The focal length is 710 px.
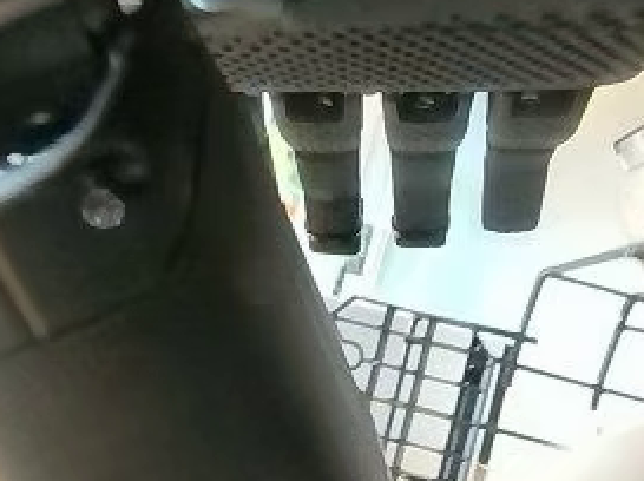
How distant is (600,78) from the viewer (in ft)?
0.256

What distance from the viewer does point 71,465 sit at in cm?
6.1

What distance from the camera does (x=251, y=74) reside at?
82mm

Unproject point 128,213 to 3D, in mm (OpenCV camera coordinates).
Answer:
(-14, -2, 53)

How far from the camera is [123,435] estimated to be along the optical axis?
0.060 meters

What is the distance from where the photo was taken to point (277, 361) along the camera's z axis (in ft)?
0.209

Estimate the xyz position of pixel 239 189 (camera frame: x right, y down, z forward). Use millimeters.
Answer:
(-7, -4, 60)

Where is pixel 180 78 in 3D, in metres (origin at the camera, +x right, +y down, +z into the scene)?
(-0.010, -0.012, 0.056)

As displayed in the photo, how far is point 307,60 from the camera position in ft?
0.255

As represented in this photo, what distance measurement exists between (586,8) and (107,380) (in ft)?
0.160

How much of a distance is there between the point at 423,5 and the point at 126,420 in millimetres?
41

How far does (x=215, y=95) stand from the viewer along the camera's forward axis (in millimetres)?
59

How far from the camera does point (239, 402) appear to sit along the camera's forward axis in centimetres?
6.2

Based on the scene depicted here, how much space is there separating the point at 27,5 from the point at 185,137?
1.3 centimetres

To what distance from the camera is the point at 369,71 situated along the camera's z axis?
8.5 centimetres

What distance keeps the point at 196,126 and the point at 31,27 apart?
0.012 meters

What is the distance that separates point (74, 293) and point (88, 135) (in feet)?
0.038
